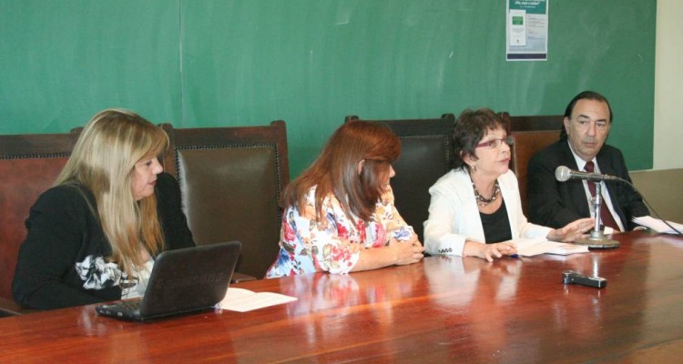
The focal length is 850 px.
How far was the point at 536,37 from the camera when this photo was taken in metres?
4.86

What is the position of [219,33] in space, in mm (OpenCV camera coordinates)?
(-526, -639, 3648)

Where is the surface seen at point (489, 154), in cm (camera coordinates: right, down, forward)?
(57, -11, 329)

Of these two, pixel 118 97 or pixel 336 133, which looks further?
pixel 118 97

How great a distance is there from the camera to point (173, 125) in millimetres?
3576

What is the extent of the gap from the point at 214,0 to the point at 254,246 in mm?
1089

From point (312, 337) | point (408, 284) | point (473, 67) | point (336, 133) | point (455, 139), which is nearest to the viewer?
point (312, 337)

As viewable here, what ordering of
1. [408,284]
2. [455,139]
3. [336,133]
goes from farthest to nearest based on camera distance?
[455,139] → [336,133] → [408,284]

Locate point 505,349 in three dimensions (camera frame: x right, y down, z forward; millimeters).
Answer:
(334, 341, 1727)

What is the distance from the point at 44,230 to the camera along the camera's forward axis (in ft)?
7.78

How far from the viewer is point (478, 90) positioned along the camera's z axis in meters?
4.62

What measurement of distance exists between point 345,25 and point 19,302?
7.32 feet

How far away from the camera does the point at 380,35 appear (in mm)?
4199

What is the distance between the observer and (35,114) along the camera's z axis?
3.22 m

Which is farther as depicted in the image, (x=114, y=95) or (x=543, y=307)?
(x=114, y=95)

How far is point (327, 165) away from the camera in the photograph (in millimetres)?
2795

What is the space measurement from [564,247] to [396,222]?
581mm

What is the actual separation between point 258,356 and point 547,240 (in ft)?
5.52

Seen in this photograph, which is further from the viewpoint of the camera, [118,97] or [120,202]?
[118,97]

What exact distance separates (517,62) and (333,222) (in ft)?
7.98

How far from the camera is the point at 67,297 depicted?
7.54ft

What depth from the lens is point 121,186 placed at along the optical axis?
2508mm

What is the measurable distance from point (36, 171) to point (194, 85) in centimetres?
95
